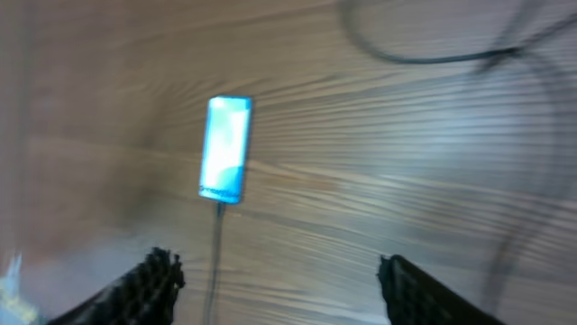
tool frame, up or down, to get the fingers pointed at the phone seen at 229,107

down

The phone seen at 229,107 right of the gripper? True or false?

false

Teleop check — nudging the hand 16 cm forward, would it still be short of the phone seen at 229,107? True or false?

true

